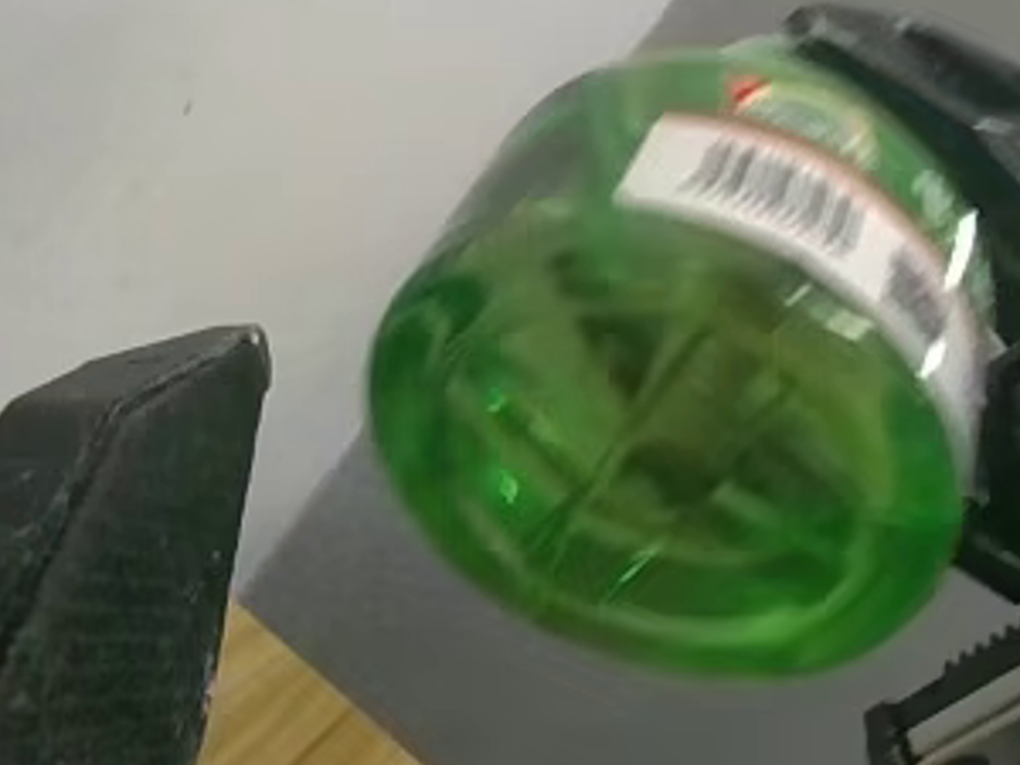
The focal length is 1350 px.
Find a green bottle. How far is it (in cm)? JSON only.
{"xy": [671, 382], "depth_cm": 10.8}
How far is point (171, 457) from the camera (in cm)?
8.4
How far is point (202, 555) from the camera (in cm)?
9.0
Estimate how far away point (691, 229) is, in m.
0.102
